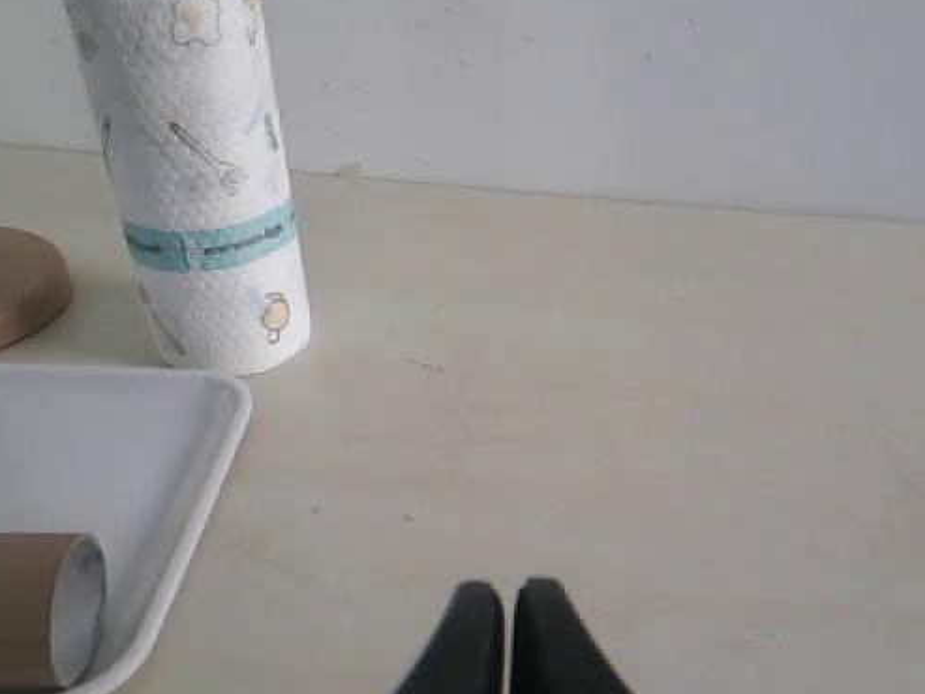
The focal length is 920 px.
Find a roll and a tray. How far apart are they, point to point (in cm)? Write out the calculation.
Roll: pixel (203, 177), depth ~ 40.8 cm
Tray: pixel (87, 458), depth ~ 41.1 cm
Gap in the image plane ~ 13.4 cm
Depth gap = 41.1 - 40.8 = 0.3 cm
Total distance = sqrt(gap in the image plane**2 + depth gap**2) = sqrt(13.4**2 + 0.3**2) = 13.4 cm
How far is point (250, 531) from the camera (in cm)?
37.8
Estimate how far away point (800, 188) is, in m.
0.625
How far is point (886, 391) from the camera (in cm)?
47.0
